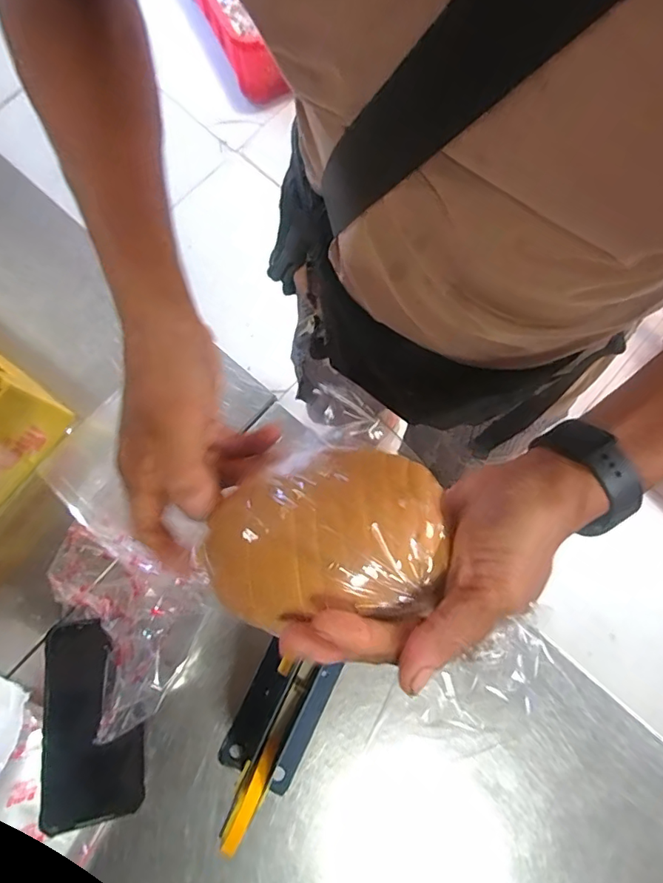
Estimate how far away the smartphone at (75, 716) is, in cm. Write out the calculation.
Edges: (92, 620), (92, 825)
Actual size parallel to the image plane ≈ 18.3 cm
Size in pixels = 825 - 620 = 205 px
Focal length ≈ 510 px
Depth = focal length × actual size / size in pixels = 510 × 18.3 / 205 = 45.5 cm
